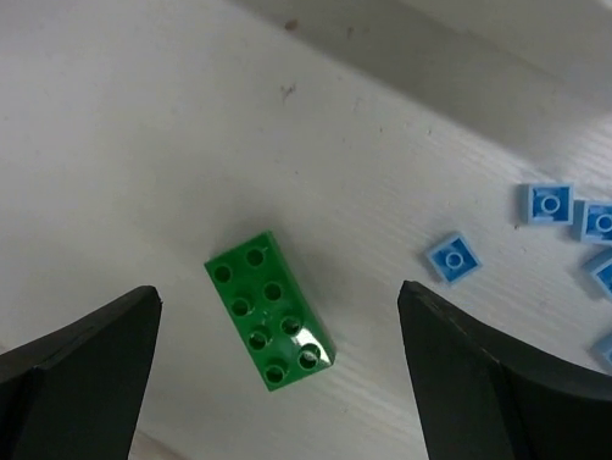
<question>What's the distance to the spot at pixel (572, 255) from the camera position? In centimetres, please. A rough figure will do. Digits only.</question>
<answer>19</answer>
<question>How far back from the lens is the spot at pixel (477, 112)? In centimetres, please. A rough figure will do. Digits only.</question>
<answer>19</answer>
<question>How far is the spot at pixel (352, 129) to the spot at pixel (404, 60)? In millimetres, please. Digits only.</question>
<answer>34</answer>
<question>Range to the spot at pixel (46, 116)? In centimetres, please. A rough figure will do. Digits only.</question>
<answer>22</answer>
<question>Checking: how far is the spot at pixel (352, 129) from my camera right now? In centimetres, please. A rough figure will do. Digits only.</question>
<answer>20</answer>
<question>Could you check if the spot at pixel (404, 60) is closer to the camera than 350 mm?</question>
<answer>Yes</answer>
